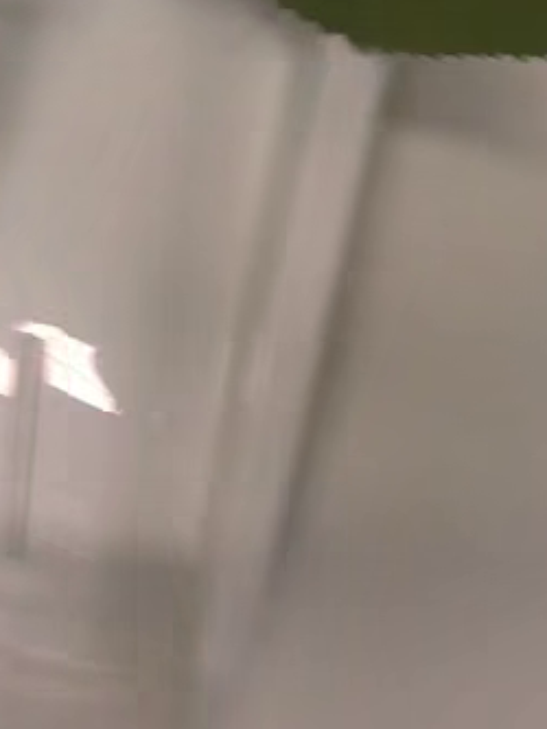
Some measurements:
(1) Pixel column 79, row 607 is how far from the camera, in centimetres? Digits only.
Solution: 27.6
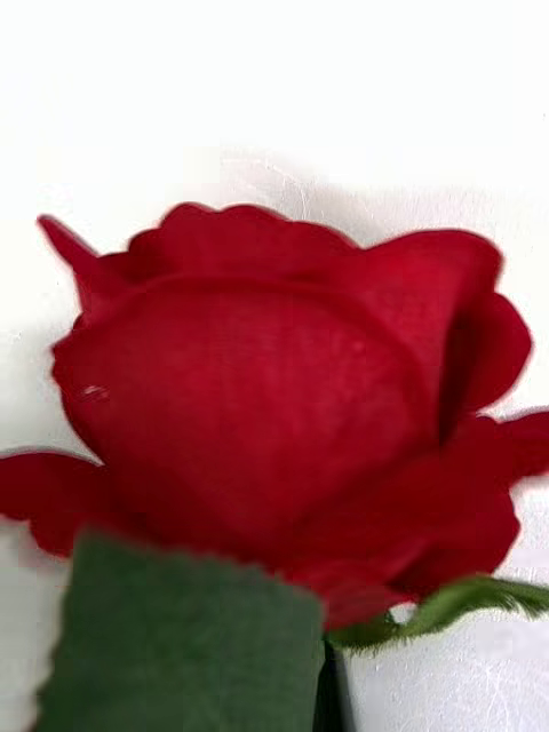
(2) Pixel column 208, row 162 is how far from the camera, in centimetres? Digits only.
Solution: 12.1
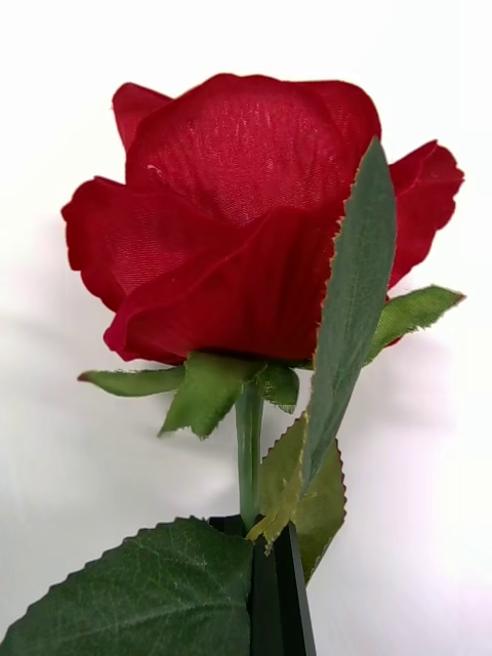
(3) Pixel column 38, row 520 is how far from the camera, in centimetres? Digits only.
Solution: 13.9
